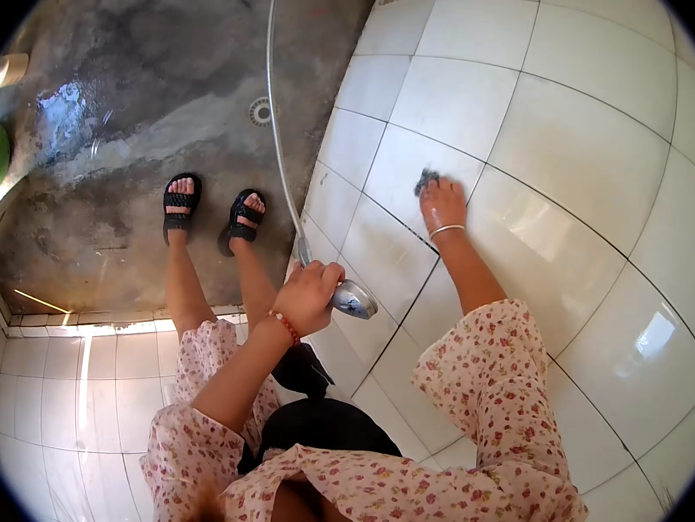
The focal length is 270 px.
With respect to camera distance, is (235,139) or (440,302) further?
(235,139)

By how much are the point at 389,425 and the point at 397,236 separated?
1.706ft

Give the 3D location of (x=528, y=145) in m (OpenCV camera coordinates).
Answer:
(0.299, -0.192, 0.339)

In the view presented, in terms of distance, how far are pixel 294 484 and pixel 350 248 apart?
0.62m

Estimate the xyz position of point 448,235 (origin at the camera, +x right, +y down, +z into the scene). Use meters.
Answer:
(0.171, -0.043, 0.432)

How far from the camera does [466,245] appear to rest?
0.41 meters

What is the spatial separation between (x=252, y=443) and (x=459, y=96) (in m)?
0.73

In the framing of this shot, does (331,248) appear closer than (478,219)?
No

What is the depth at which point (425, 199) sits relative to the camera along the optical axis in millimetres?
452

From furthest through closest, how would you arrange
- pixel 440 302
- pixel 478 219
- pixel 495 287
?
1. pixel 440 302
2. pixel 478 219
3. pixel 495 287

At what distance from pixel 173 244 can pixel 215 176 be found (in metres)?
0.28

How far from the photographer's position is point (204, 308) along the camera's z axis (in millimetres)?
584

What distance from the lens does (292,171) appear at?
93.8 cm

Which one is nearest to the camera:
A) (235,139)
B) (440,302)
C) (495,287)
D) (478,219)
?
(495,287)

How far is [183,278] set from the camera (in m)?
0.58

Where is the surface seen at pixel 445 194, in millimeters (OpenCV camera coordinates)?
(170, -115, 435)

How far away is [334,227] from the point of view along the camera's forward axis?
2.724 ft

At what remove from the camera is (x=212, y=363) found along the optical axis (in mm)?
398

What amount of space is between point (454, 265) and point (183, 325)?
0.58m

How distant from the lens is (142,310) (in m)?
0.87

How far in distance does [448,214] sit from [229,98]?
2.341 feet

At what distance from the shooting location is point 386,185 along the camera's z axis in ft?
2.05
